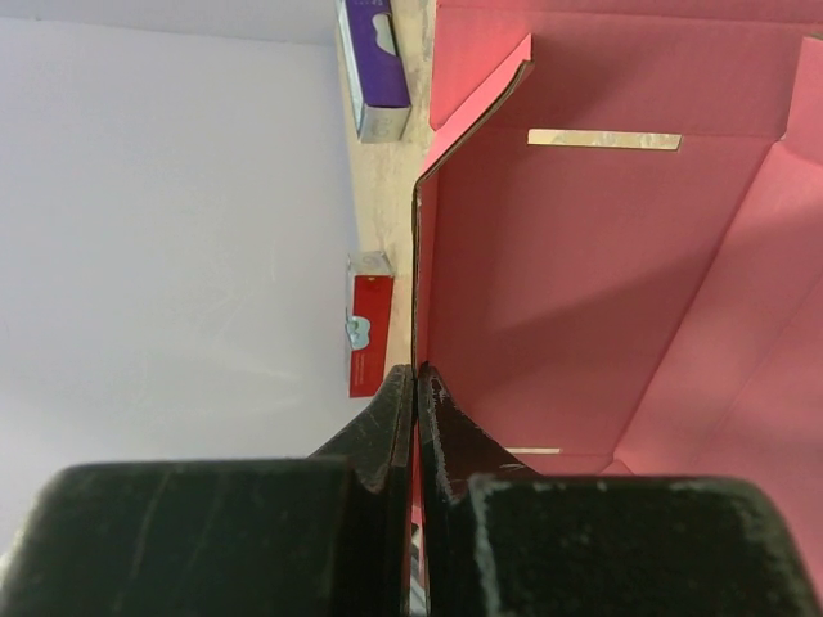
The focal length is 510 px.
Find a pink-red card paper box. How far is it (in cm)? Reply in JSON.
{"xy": [369, 275], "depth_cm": 52.2}
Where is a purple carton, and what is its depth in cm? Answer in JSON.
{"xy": [381, 103], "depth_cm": 41.9}
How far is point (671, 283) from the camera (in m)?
0.14
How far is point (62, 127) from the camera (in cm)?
64.7
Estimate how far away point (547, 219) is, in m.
0.13
